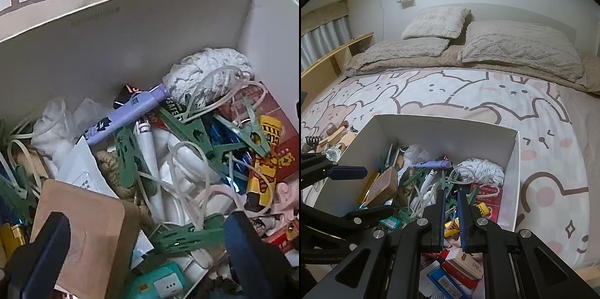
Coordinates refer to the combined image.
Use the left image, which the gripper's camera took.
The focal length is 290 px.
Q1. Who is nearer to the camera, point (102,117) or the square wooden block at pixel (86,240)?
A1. The square wooden block at pixel (86,240)

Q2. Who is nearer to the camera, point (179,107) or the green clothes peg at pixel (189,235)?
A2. The green clothes peg at pixel (189,235)

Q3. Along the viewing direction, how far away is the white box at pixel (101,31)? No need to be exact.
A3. 18 cm

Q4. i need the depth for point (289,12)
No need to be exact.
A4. 18 cm

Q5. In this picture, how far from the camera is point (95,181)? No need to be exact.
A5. 18 cm

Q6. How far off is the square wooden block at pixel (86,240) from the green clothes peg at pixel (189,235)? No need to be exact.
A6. 6 cm

